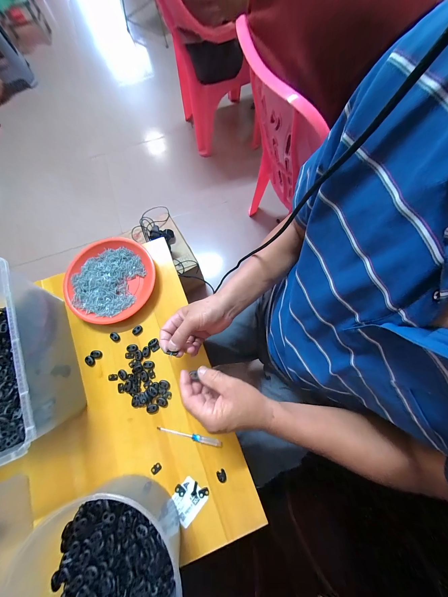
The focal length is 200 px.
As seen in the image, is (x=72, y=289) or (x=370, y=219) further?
(x=72, y=289)

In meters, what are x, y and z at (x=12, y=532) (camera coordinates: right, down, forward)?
(-0.372, 0.412, 0.350)

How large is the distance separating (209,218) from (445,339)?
1.108 metres

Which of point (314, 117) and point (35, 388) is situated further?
point (314, 117)

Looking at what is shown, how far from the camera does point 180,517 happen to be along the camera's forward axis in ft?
1.137

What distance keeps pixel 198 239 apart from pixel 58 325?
2.836ft

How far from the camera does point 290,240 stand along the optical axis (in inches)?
14.38

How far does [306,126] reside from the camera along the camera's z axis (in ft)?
1.375

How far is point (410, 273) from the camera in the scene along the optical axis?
0.517ft

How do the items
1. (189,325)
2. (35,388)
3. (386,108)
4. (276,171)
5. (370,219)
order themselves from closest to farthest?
(386,108) → (370,219) → (189,325) → (35,388) → (276,171)

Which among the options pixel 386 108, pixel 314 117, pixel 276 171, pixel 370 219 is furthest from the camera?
pixel 276 171

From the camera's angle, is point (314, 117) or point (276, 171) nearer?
point (314, 117)

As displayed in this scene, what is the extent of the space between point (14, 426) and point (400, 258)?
0.591 meters

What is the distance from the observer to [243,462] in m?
0.367

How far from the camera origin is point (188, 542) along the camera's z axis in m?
0.334

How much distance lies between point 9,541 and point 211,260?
1.143 m

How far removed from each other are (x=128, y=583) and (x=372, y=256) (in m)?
0.566

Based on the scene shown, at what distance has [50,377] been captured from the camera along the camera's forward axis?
0.373m

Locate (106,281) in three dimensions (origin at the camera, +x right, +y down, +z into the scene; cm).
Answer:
(-26.4, -3.7, 44.6)

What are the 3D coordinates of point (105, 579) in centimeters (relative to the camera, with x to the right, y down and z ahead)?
(-18.3, 43.6, 30.8)

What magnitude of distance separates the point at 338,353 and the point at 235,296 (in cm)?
17.1

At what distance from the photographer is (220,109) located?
1.359m

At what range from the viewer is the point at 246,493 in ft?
1.144
